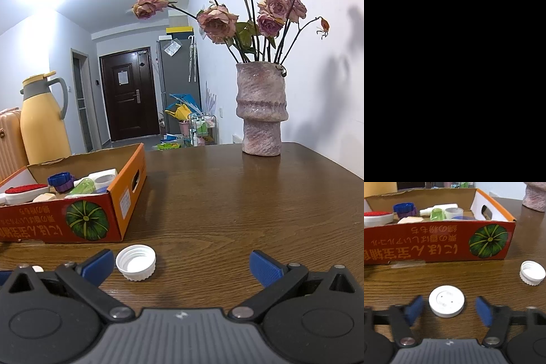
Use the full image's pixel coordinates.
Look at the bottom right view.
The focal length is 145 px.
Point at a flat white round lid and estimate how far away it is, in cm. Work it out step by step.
Pixel: (447, 303)
Edge pixels: (428, 301), (465, 301)
Size in the image = 465 - 428 = 37 px
True size ≈ 4.0 cm
Depth = focal length · true size / size in the image = 145 · 4.0 / 37 = 15.7 cm
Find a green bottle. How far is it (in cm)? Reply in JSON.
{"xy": [437, 214], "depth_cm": 29.8}
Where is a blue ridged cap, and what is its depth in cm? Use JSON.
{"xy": [403, 208], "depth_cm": 31.6}
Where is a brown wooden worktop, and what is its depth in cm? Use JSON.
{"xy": [528, 242], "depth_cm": 27.9}
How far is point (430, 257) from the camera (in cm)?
21.2
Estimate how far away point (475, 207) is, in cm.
35.9
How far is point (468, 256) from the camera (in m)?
0.218
